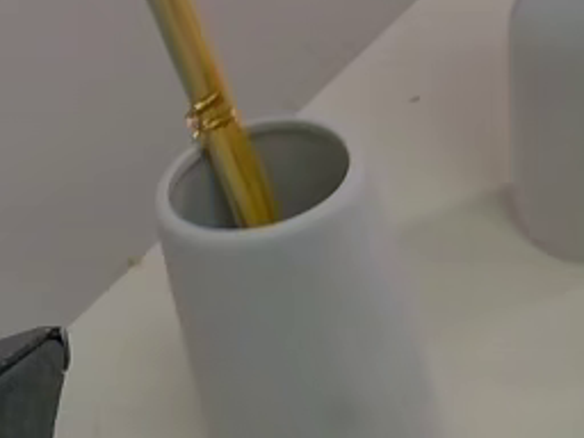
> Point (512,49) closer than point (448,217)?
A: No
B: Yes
B: Yes
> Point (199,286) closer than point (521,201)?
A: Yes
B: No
A: Yes
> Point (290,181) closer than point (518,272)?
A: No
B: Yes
B: Yes
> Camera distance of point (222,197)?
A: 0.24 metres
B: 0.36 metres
A: 0.24 metres
